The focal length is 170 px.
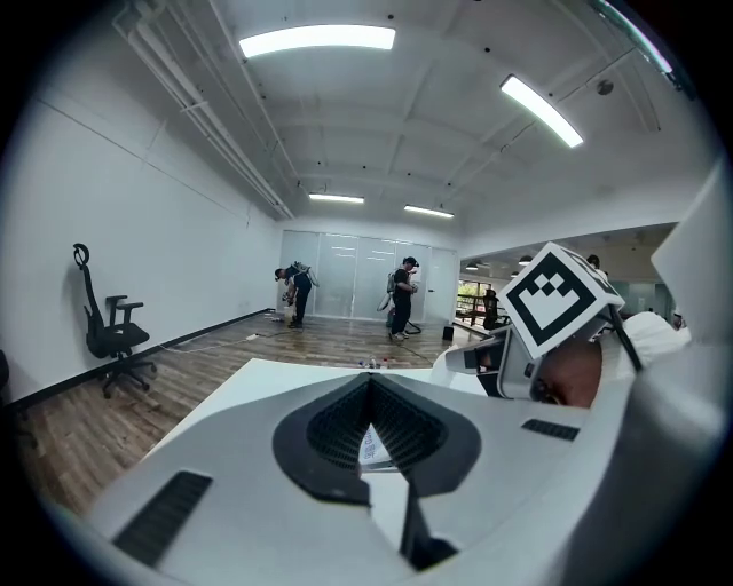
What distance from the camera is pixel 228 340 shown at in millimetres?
2132

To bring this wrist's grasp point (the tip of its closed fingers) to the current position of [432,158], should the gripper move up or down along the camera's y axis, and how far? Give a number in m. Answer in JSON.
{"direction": "up", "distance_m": 2.793}

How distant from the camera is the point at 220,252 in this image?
2461 mm

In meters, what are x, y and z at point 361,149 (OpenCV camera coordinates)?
(-0.096, -2.890, 2.939)

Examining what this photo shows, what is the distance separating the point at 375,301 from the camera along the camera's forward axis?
4793 millimetres

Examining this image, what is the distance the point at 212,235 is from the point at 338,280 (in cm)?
311.8

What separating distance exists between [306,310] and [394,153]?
437.6cm

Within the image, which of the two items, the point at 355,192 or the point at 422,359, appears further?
the point at 355,192

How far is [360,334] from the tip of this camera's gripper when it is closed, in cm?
339.9

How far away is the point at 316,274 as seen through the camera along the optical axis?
4.656m

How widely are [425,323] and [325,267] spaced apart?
130.02 inches

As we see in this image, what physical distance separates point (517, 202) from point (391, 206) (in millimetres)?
3260

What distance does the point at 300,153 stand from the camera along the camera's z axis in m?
3.069

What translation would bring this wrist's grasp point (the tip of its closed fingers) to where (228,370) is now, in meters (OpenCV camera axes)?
(-1.453, 0.783, 1.330)

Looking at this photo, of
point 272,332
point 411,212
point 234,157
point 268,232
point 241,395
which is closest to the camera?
point 241,395

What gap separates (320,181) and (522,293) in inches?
195.07

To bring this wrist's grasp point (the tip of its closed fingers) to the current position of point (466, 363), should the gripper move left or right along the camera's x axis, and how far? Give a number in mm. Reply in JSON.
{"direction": "right", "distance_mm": 105}

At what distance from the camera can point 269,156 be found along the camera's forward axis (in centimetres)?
249.5

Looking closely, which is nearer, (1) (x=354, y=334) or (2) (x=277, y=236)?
(1) (x=354, y=334)

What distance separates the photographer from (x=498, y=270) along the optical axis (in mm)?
5040

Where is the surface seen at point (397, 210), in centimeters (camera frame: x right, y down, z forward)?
(94.1, -239.5, 478.2)

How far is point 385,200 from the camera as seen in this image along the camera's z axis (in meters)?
4.741

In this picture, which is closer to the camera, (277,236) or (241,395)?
(241,395)

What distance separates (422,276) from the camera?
4.892 m

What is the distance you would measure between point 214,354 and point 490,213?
6119 mm

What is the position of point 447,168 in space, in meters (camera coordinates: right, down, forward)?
(1.780, -2.689, 3.126)

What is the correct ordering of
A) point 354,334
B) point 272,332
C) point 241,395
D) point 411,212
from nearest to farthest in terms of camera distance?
point 241,395 < point 272,332 < point 354,334 < point 411,212
